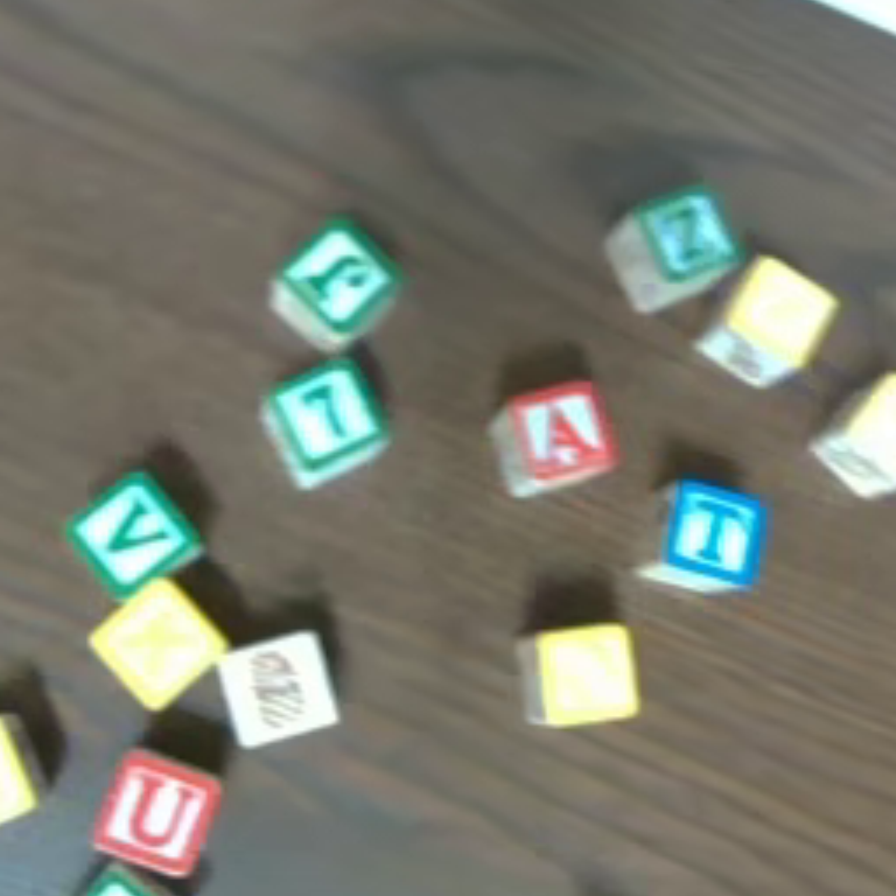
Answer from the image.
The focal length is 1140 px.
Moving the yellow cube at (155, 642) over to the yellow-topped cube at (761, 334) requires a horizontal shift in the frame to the right.
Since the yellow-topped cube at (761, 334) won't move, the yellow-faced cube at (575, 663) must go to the right in the image to meet it.
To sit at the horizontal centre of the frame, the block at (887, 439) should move left.
